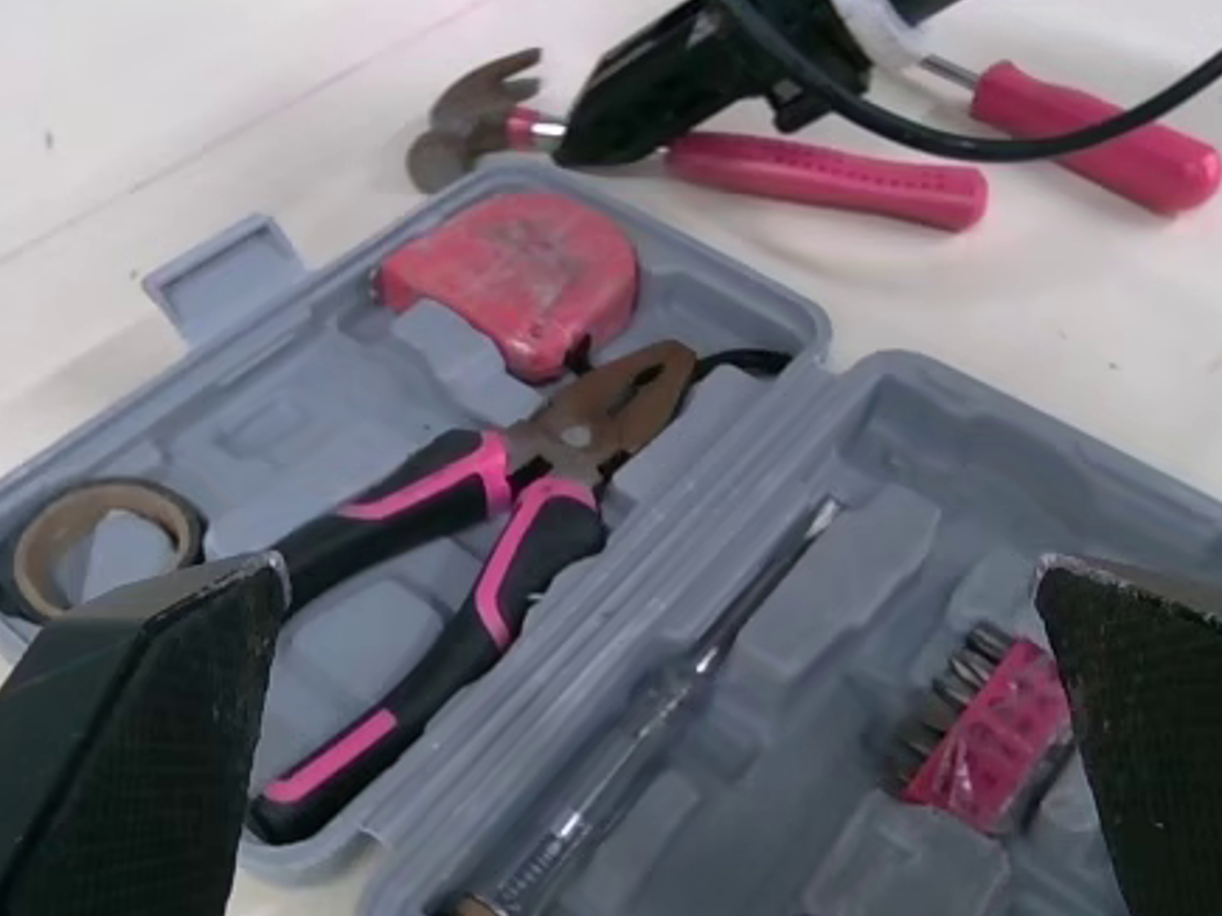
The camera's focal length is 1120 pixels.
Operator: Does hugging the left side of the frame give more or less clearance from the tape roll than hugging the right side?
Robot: less
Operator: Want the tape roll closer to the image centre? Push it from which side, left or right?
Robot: left
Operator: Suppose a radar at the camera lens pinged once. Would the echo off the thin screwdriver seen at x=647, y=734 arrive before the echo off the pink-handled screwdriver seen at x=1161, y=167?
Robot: yes
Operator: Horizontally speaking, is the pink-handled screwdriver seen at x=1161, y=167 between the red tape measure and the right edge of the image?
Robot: yes
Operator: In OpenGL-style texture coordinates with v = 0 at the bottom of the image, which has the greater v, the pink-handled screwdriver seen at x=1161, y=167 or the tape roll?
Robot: the pink-handled screwdriver
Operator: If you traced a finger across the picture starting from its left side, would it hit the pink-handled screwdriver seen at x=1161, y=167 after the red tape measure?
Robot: yes
